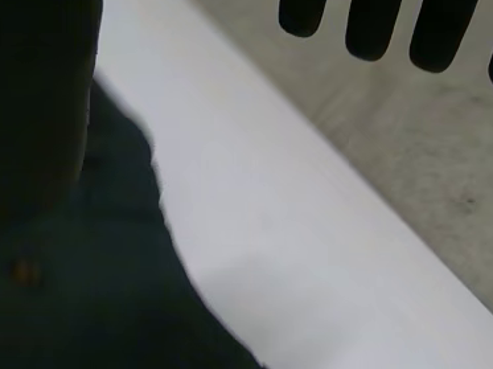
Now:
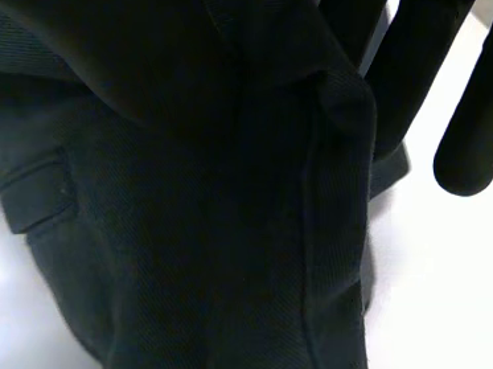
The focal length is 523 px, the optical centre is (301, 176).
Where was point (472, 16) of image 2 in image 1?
[265, 79]
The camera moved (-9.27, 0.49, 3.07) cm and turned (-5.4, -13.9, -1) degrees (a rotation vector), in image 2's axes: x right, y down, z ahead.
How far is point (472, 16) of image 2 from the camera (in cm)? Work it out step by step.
In image 1: (265, 79)
Lens distortion: small
With the camera's turn undone = (265, 79) rotated by (5.4, 13.9, 1) degrees = (396, 26)
Shift in x = 396 − 472 = -76 px
Pixels from centre = 396 − 301 = 95 px
Depth = (focal length × move right − pixels from centre × move ahead) ÷ shift = (523 × (-9.27) − 95 × 3.07) ÷ (-76) = (-4848.21 − 291.65) ÷ (-76) = -5139.86 ÷ (-76) = 67.6 cm
